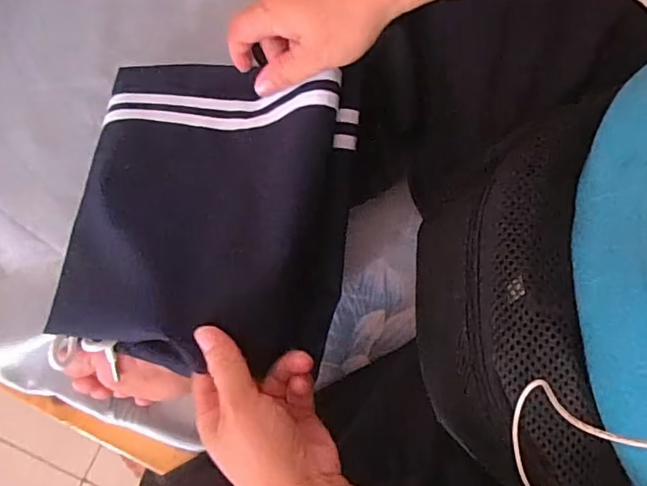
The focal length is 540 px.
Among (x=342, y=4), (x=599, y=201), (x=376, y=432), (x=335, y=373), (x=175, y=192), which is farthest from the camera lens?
(x=335, y=373)

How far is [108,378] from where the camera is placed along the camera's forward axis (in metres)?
0.45

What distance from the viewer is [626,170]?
0.815ft

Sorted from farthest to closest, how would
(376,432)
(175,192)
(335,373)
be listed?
(335,373), (175,192), (376,432)

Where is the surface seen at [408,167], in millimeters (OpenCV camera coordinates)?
(71, -63, 449)

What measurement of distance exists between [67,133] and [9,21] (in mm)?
137

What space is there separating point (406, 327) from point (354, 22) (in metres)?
0.28

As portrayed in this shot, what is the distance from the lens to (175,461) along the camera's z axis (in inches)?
18.67

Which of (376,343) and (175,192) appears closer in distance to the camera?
(175,192)

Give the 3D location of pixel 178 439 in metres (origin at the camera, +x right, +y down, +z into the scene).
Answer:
(-0.129, 0.174, 0.476)

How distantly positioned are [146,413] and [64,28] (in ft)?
1.30

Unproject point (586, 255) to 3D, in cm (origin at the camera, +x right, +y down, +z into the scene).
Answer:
(13.0, 0.6, 26.6)

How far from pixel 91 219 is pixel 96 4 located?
10.18 inches

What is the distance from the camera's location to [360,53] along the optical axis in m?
0.35

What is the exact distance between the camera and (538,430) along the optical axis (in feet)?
0.87

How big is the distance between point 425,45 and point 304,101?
0.10m

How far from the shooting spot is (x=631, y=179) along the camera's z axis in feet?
0.80

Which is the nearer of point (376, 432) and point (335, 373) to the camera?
point (376, 432)

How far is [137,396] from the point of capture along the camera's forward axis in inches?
18.32

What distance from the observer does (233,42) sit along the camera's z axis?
1.276 ft

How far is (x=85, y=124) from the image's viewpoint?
534mm

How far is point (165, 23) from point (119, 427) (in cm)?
40.4

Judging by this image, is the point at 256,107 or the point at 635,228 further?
the point at 256,107
